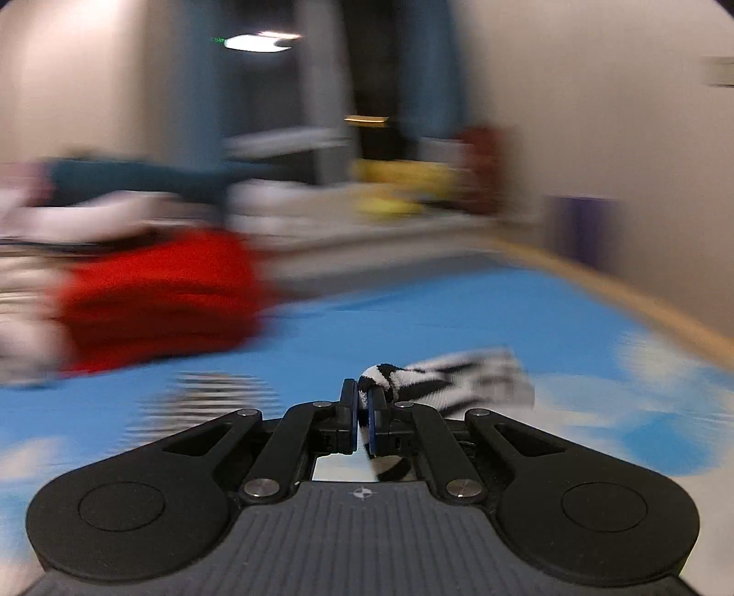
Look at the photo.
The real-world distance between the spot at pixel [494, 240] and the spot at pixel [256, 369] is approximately 37.6 in.
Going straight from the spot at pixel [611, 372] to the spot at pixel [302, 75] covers 77.3 in.
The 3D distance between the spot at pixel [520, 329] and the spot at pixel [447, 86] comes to 54.2 in.
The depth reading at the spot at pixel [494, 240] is 46.5 in.
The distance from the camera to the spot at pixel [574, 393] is 16.3 in.
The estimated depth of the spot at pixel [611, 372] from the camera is 16.9 in.
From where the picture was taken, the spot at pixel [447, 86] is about 54.6 in away.
